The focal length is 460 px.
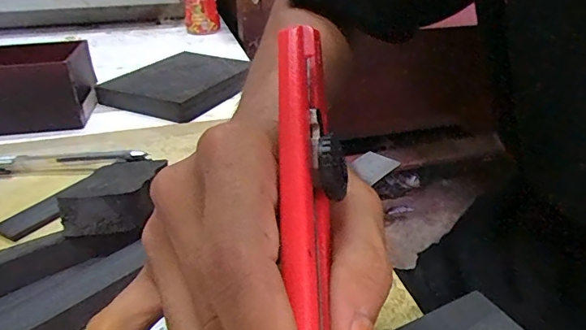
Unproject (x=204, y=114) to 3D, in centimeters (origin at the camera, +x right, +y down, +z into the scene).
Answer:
(-8.8, -5.1, 45.8)

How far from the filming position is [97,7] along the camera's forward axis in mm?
862

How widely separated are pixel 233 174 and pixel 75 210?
0.147 meters

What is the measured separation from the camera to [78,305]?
0.209 m

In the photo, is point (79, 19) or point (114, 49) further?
point (79, 19)

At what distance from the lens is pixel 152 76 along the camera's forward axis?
505 mm

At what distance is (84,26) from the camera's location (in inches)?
37.23

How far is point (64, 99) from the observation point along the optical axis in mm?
456

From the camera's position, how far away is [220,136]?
14.0 cm

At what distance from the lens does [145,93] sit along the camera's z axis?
468 mm

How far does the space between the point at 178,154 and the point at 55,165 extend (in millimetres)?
93

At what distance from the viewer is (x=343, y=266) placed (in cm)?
14.2

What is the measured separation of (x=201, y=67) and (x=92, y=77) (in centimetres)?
12.6

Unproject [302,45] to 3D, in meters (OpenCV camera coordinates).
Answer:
(0.003, -0.041, 0.159)

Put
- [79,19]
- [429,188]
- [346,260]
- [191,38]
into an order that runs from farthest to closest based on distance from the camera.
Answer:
[79,19] → [191,38] → [429,188] → [346,260]

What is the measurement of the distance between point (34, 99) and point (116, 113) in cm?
7.4

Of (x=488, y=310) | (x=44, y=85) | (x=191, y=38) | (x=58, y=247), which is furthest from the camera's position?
(x=191, y=38)

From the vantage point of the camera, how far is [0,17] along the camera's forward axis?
907 millimetres

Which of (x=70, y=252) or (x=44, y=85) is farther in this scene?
(x=44, y=85)

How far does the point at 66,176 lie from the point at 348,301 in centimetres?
29.1

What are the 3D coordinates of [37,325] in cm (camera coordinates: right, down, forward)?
(-11.0, 6.9, 19.8)

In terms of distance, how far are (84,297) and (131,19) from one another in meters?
0.805

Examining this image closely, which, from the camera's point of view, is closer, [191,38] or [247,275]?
[247,275]
